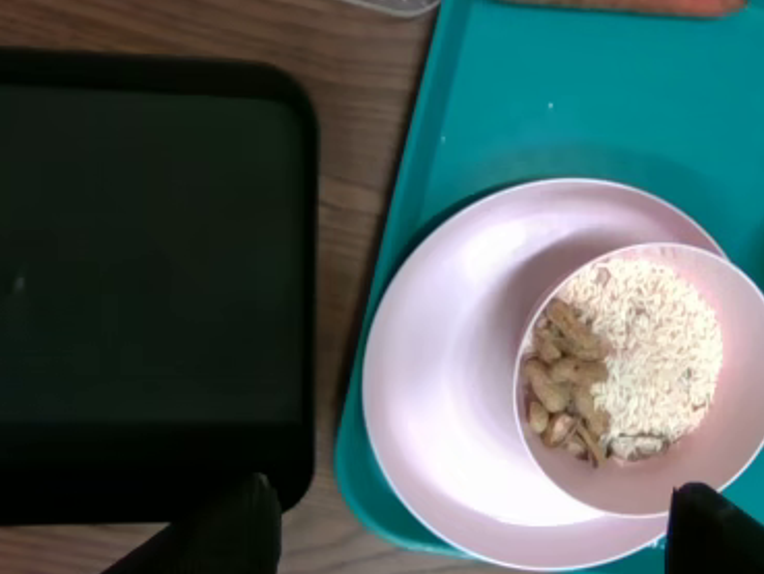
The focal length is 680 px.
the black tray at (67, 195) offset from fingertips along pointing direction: 20.2 cm
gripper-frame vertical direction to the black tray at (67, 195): Down
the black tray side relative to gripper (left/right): Left
